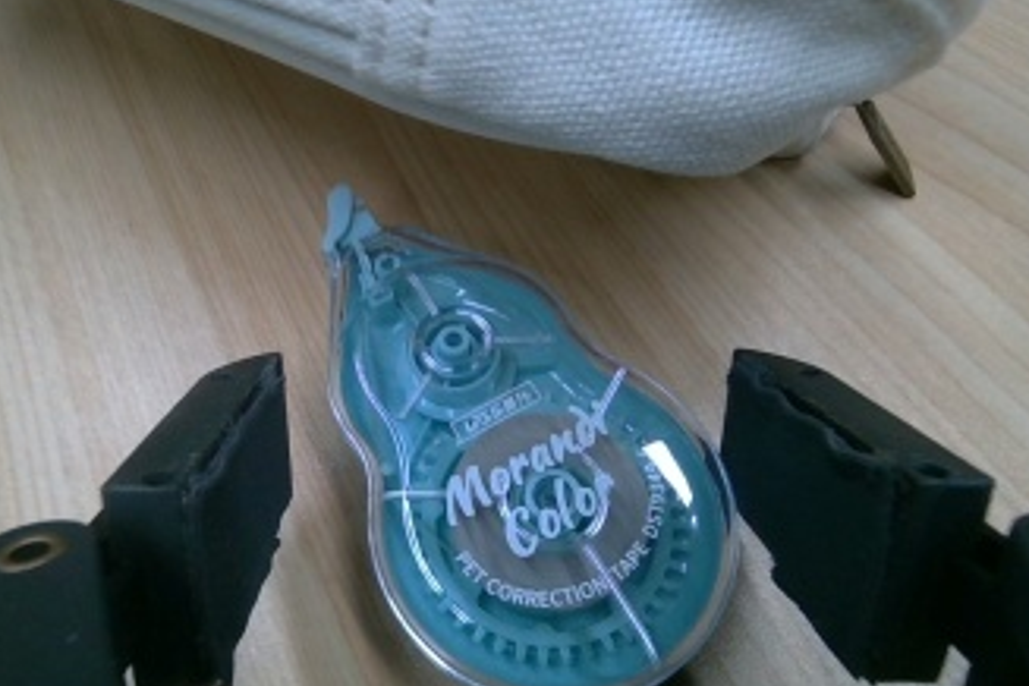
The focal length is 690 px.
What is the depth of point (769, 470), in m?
0.081
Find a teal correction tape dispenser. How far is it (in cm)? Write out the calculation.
Pixel: (555, 527)
Edges: (332, 343), (695, 650)
Size in the image = sqrt((695 - 332)**2 + (650 - 343)**2) = 475 px
Real size ~ 7.1 cm
Distance = focal length * real size / size in the image = 690 * 7.1 / 475 = 10.3 cm
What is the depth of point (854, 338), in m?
0.122
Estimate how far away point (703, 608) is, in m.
0.096
